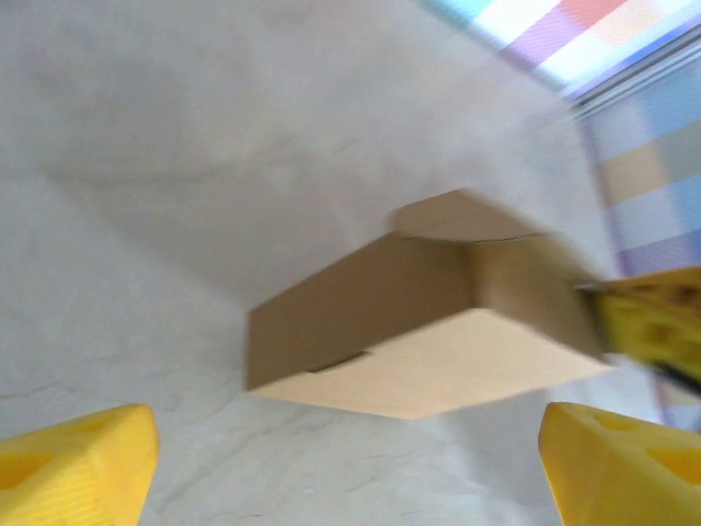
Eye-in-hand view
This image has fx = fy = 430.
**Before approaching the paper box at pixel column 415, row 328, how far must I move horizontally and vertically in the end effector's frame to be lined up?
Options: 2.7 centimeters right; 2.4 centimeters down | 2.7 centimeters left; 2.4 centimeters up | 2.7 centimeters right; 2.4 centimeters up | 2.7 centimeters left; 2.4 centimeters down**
2.7 centimeters right; 2.4 centimeters down

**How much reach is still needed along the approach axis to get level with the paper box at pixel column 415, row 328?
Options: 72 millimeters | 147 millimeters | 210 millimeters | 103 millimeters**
72 millimeters

